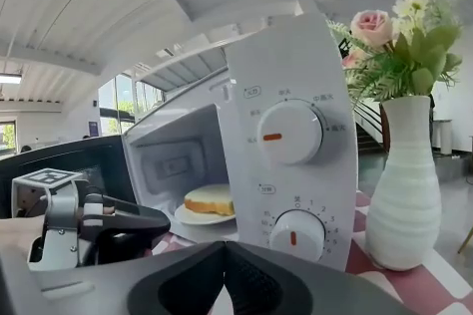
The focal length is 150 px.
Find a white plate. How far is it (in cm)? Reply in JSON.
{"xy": [193, 216], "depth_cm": 24.6}
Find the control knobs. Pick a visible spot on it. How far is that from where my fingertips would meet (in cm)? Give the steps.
Where the fingertips would meet: at (218, 240), depth ~ 10.7 cm
Control knobs: at (290, 133), depth ~ 8.0 cm
Ahead = object depth - fingertip depth = 8.0 - 10.7 = -2.7 cm
Right of the fingertips ~ 4.3 cm
Down from the fingertips ~ -7.4 cm
Straight-line distance = sqrt(ahead**2 + right**2 + down**2) = sqrt((-2.7)**2 + 4.3**2 + (-7.4)**2) = 9.0 cm
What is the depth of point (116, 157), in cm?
31.7
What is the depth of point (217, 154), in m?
0.51
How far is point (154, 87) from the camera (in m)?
1.64
